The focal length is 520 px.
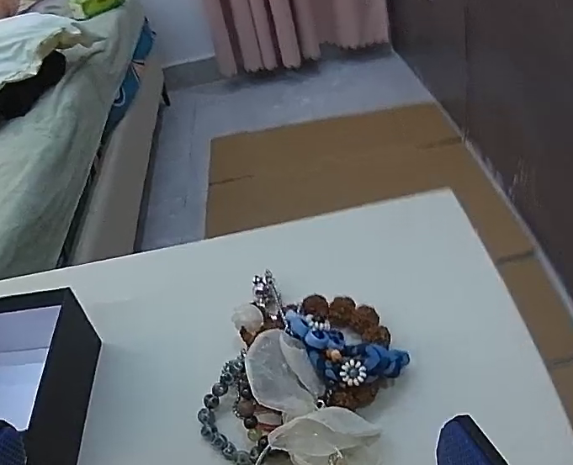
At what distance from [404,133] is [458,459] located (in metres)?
1.356

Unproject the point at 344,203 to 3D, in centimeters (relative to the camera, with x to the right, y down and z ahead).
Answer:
(13.4, -6.8, 118.8)

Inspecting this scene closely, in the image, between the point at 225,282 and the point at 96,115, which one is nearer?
the point at 225,282

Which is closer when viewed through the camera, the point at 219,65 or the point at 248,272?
the point at 248,272

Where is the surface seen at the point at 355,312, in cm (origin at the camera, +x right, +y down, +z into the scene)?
(4.5, 5.1, 33.2)

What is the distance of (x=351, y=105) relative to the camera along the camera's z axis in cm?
155.3

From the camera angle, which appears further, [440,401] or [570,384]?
[570,384]

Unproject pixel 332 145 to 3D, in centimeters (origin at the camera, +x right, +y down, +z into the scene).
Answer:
(12.7, -23.8, 139.3)

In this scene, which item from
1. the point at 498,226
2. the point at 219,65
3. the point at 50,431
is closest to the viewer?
the point at 50,431

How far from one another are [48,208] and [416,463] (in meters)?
0.576

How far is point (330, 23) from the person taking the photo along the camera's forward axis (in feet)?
5.606

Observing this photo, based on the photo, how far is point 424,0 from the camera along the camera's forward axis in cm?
135.5

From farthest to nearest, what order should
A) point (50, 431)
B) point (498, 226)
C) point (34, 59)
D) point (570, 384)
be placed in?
point (498, 226), point (34, 59), point (570, 384), point (50, 431)

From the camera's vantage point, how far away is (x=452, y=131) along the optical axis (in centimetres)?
135.7

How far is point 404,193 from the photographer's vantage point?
1.175m

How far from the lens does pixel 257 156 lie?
4.617 ft

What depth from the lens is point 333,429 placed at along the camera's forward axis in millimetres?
250

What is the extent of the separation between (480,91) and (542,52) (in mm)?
341

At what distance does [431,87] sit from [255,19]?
61.0 cm

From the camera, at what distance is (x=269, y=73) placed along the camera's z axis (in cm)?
185.0

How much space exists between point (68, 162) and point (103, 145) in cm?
29.3

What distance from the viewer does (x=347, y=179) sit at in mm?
1256

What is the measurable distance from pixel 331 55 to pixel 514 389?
1.754 meters
